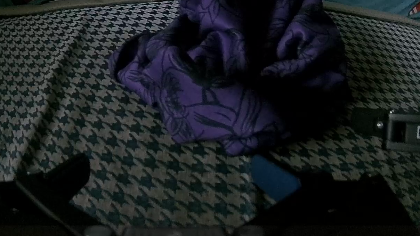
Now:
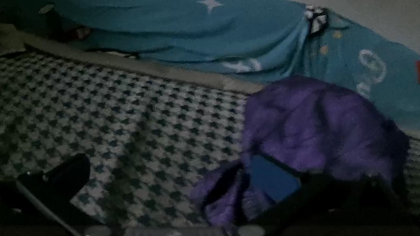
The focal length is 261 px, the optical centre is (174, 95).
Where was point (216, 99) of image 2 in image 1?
[141, 8]
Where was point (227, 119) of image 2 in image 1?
[149, 19]
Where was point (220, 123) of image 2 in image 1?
[142, 22]
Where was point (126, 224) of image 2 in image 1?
[63, 100]
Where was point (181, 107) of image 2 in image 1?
[112, 19]
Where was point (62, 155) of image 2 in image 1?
[23, 73]
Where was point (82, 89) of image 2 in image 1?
[38, 29]
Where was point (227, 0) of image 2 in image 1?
out of view
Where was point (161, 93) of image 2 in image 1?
[97, 15]
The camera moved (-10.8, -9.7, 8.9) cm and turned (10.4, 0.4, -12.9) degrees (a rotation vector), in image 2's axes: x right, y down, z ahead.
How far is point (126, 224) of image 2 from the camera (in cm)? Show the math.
Same point in image 1: (63, 100)
Lens distortion: too large to triangulate
Estimated depth ≈ 23.6 cm
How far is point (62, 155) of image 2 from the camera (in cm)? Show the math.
Same point in image 1: (23, 73)
Lens distortion: too large to triangulate
Estimated depth ≈ 29.5 cm
